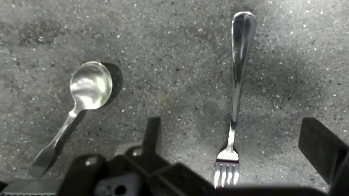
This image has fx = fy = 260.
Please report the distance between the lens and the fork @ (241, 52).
9.2 inches.
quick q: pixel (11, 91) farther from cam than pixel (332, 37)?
Yep.
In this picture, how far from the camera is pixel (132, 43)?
9.5 inches.
